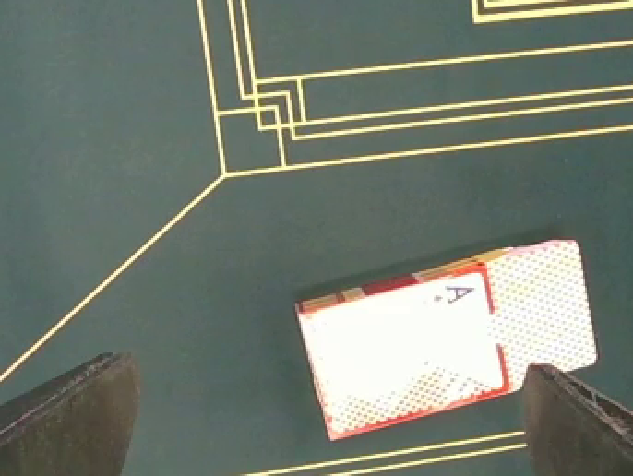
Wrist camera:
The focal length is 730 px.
dist the surface at x=331, y=8 to the surface at x=613, y=8?
=> 0.133 metres
What distance separates the surface at x=4, y=345 from the camera?
=> 0.343 metres
Let me know the depth of the surface at x=613, y=8.
=> 0.341 metres
